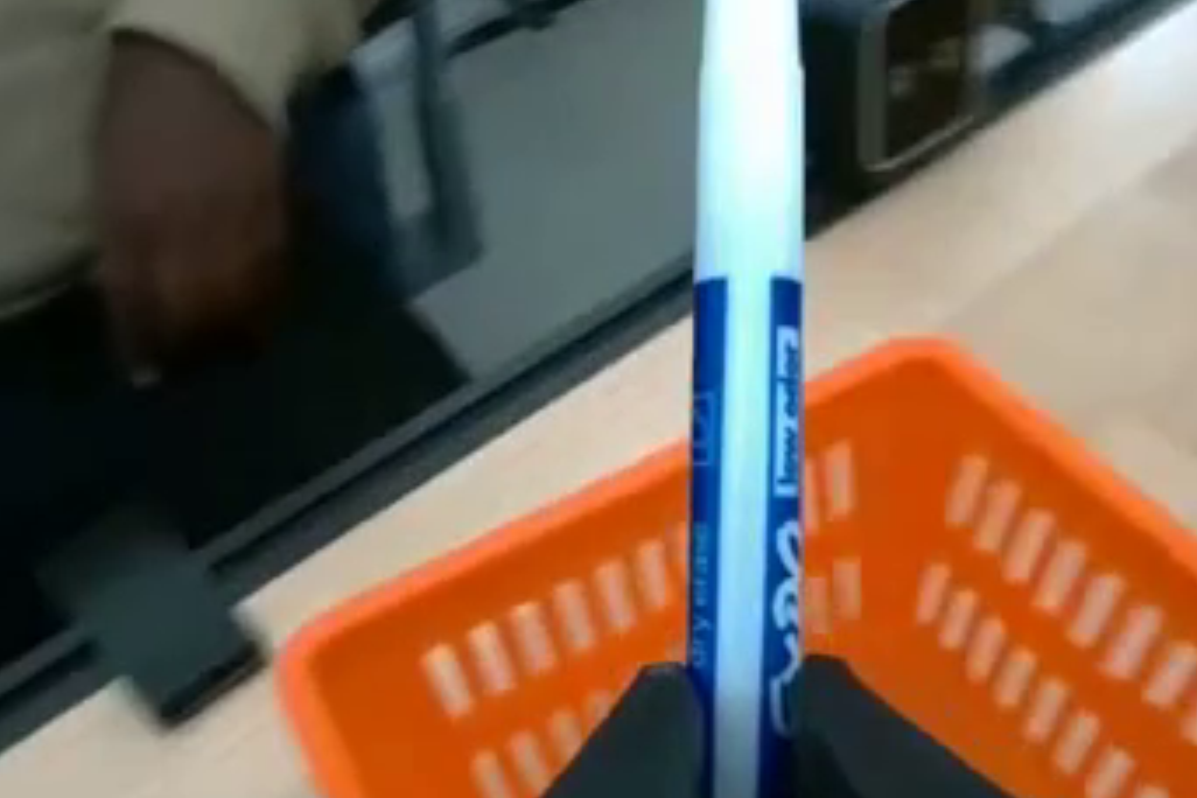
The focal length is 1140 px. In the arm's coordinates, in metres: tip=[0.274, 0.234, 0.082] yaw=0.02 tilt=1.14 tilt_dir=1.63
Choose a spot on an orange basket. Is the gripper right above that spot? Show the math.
Orange basket: pixel (1135, 719)
Spot straight below the gripper: (721, 707)
Gap right in the image ≈ 0.062 m
Gap up in the image ≈ 0.033 m
Image right, in the arm's axes = (cos(yaw), sin(yaw)) = (cos(0.02), sin(0.02)) = (1.000, 0.020)
Image up, in the arm's axes = (-sin(yaw), cos(yaw)) = (-0.020, 1.000)
Move = gap right × image right + gap up × image up = 0.062 × (1.000, 0.020) + 0.033 × (-0.020, 1.000) = (0.061, 0.034) m
Target = tip + move = (0.274, 0.234) + (0.061, 0.034) = (0.335, 0.268) m
Distance to move = √(0.061² + 0.034²) = 0.070 m
Lined up (within 0.02 m)? 0.070 ≥ 0.02, so no
